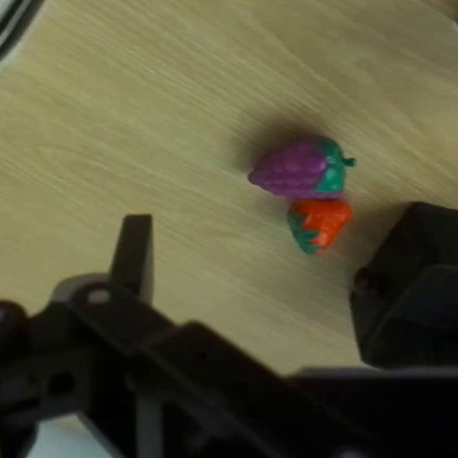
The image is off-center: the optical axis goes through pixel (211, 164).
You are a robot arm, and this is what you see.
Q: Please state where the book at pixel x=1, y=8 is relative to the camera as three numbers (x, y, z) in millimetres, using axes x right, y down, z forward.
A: [-114, -86, 331]
